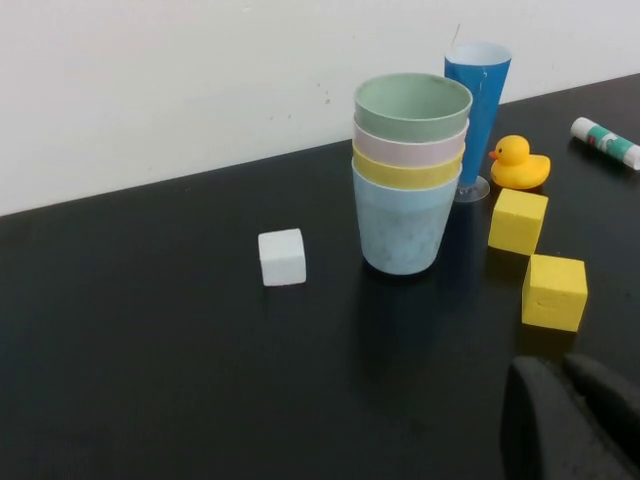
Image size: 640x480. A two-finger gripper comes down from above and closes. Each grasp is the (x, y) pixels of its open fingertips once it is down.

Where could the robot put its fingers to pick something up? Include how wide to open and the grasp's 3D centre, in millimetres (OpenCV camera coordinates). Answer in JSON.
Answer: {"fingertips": [[247, 266], [316, 260]], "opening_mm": 56, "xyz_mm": [-32, 14, 491]}

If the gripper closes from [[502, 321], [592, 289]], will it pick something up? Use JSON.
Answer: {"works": true}

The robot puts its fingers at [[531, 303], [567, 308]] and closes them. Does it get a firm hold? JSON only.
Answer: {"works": false, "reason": "too_narrow"}

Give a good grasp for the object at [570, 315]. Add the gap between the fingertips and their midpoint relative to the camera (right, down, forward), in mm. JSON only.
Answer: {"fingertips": [[506, 299], [592, 312]], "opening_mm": 58, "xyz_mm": [162, 42, 436]}

